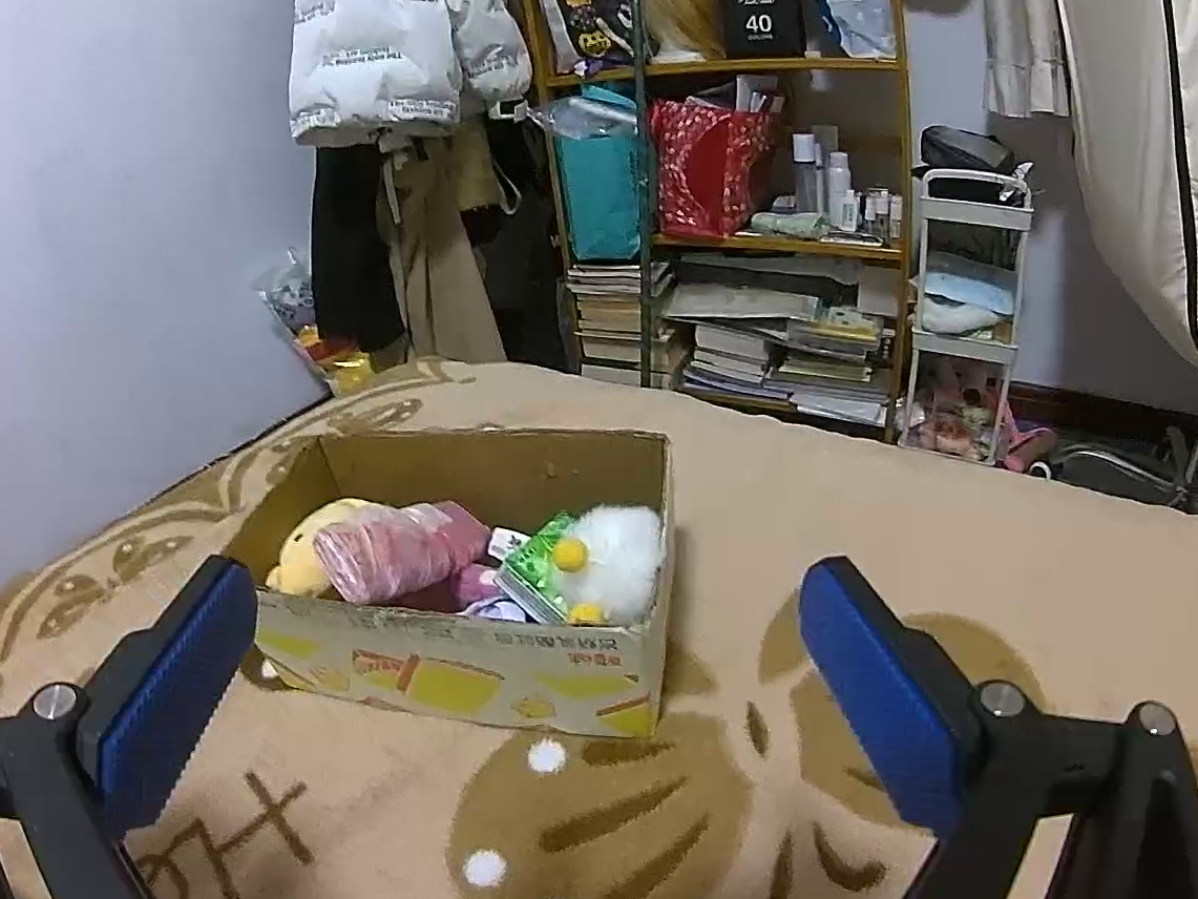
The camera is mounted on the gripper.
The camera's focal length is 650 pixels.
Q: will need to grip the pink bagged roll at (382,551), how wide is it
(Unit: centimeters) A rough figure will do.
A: 5
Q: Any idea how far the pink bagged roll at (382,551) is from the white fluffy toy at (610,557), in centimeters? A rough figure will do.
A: 11
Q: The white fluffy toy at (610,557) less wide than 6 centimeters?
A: yes
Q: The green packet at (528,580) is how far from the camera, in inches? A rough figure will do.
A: 13
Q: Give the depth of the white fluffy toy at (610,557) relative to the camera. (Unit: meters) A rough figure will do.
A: 0.28
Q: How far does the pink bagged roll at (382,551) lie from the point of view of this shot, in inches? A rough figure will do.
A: 12
